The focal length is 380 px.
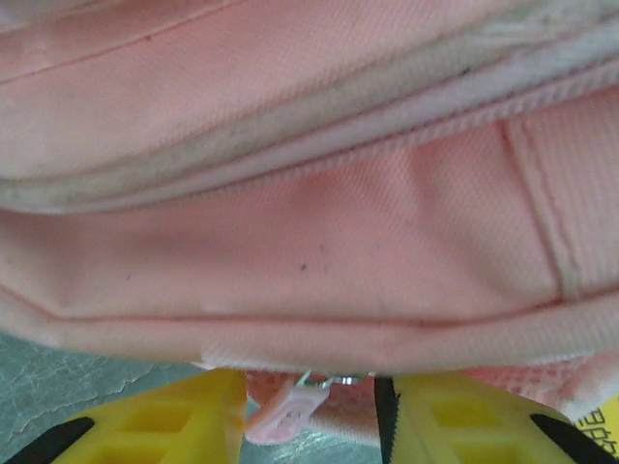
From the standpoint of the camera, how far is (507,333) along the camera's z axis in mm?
69

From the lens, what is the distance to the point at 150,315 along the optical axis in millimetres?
86

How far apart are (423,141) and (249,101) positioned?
3.5 centimetres

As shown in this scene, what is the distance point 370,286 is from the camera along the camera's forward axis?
0.075 meters

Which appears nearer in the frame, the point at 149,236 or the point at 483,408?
the point at 483,408

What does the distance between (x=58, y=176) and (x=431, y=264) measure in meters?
0.078

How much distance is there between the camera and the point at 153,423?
0.240 ft

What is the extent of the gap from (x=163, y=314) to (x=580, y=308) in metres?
0.083

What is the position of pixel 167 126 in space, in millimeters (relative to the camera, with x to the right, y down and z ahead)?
(-27, -21, 75)

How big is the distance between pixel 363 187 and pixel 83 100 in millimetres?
62

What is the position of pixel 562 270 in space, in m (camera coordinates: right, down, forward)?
(0.045, 0.007, 0.066)

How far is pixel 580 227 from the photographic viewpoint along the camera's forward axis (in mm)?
65

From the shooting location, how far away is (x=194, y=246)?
87 millimetres

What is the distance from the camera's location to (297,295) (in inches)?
3.06

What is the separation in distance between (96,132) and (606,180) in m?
0.096

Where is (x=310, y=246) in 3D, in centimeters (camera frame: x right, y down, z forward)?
(0.1, 0.3, 8.0)

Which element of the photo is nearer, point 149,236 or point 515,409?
point 515,409

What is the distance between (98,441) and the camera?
0.062 m

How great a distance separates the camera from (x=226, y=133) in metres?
0.073
